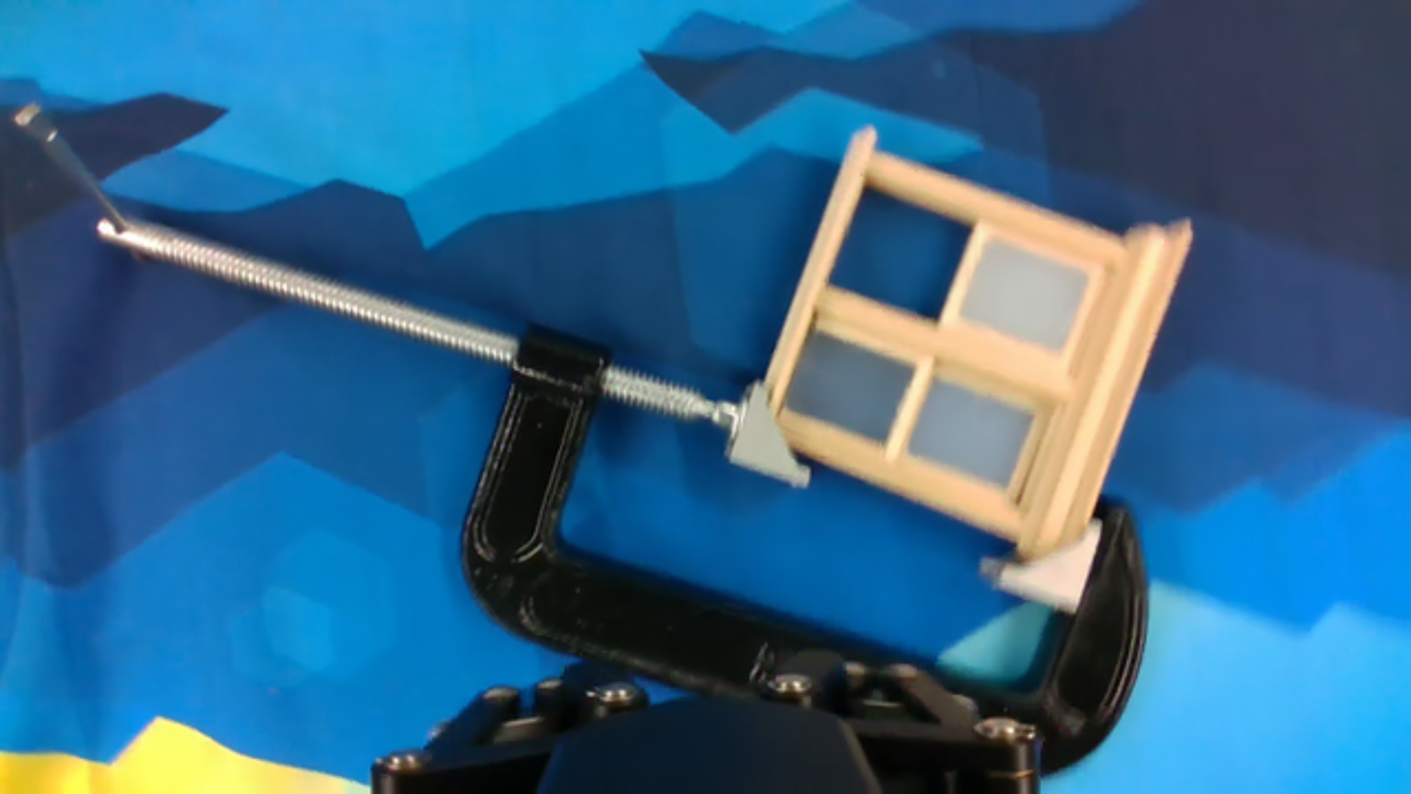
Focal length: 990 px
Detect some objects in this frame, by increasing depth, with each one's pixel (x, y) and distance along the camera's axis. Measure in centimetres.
1. small wooden window frame: [1081, 395]; 42.8 cm
2. black C-clamp: [516, 563]; 43.6 cm

